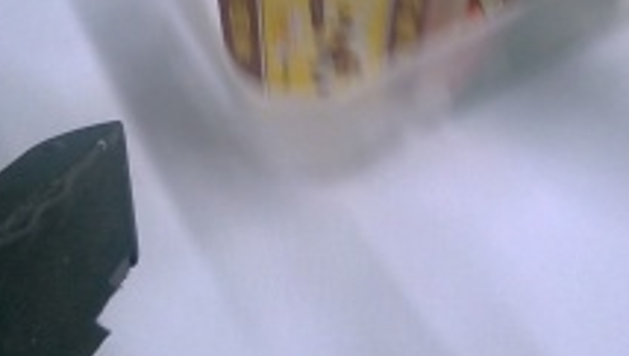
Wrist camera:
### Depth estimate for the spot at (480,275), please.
19.1 cm

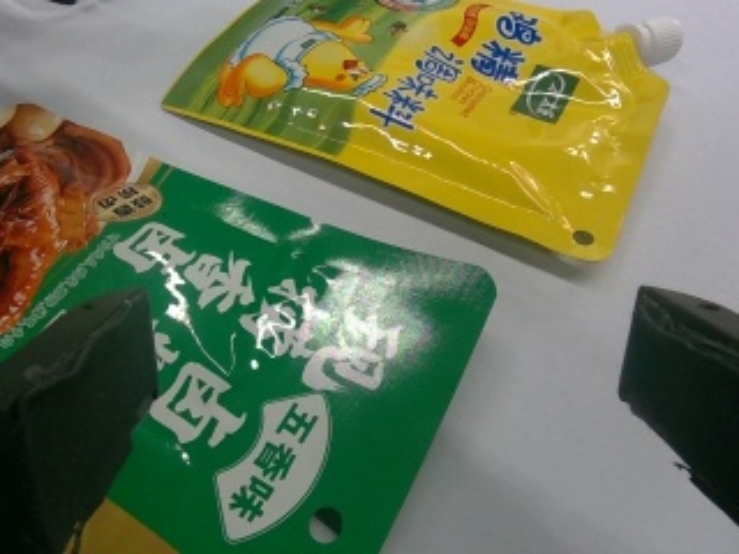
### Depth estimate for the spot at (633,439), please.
14.3 cm

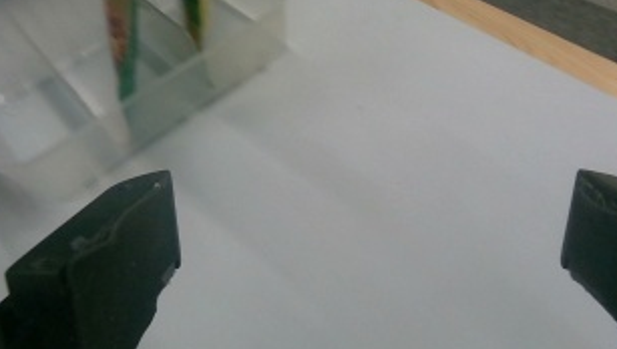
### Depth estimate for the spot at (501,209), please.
26.5 cm

